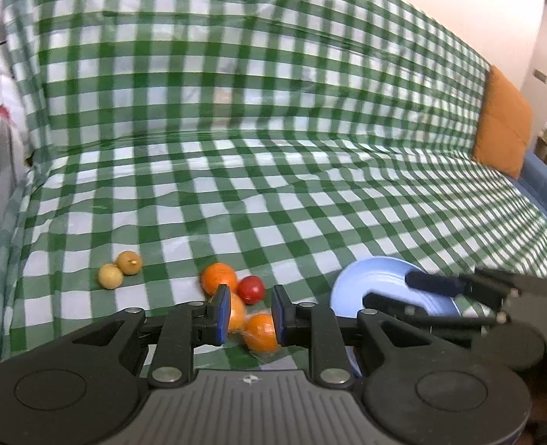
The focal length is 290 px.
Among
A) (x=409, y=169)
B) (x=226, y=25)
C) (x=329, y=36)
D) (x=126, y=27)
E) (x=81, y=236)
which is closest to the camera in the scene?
(x=81, y=236)

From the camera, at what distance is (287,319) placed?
103 millimetres

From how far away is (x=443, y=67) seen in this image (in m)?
0.685

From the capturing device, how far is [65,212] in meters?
0.293

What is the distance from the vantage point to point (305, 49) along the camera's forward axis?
0.505 m

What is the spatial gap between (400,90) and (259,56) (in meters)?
0.405

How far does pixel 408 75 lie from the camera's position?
2.101 feet

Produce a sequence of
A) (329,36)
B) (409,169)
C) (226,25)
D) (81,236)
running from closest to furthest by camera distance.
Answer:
(81,236), (226,25), (329,36), (409,169)

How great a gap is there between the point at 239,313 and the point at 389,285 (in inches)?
8.26

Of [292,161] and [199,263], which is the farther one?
[292,161]

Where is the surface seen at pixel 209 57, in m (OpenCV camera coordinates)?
(-0.107, -0.288, 0.429)

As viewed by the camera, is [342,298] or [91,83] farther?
[91,83]

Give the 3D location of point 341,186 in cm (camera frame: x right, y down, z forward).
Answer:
(12.3, -6.5, 50.6)

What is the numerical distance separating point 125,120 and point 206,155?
6.25 inches

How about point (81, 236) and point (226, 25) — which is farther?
point (226, 25)

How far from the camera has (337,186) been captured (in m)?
0.502

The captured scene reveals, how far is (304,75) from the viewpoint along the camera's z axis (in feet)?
1.750

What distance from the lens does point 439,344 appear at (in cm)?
6.8

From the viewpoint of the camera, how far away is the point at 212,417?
0.150ft

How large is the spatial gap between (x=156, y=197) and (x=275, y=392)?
0.360 m

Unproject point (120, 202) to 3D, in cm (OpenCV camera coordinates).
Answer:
(-20.4, -2.7, 34.3)

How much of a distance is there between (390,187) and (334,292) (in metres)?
0.342

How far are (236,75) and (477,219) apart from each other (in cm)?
64.9
